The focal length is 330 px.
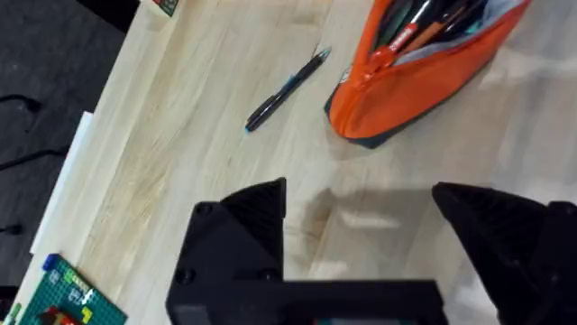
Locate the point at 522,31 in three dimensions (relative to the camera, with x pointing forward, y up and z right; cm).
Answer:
(34.5, 14.2, 24.9)

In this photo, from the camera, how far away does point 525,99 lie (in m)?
0.333

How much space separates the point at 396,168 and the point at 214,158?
0.228 meters

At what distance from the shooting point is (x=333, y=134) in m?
0.388

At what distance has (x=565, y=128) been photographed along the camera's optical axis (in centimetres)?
31.8

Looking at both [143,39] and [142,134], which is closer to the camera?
[142,134]

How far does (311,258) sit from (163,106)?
300mm

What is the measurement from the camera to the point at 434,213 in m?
0.339

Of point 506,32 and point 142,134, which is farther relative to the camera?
point 142,134

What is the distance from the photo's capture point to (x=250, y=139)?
0.421 meters

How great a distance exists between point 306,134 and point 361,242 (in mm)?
140

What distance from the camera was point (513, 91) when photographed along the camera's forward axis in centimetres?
33.7

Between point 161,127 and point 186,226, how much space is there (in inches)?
5.78

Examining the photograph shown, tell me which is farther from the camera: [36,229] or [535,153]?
[36,229]

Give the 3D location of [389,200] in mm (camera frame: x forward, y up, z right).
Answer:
(355, -37, 112)

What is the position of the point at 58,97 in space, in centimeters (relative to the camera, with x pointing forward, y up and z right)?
(184.4, 38.3, -128.1)

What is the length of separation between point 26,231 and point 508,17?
7.224 ft

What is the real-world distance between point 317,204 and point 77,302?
36.3cm

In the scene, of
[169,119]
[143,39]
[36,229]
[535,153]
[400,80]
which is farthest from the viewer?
[36,229]

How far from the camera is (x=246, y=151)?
0.420 meters

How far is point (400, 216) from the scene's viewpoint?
349 millimetres

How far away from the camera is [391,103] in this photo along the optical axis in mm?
308

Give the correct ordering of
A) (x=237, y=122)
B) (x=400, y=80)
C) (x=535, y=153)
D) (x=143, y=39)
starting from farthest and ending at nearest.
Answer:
(x=143, y=39), (x=237, y=122), (x=535, y=153), (x=400, y=80)
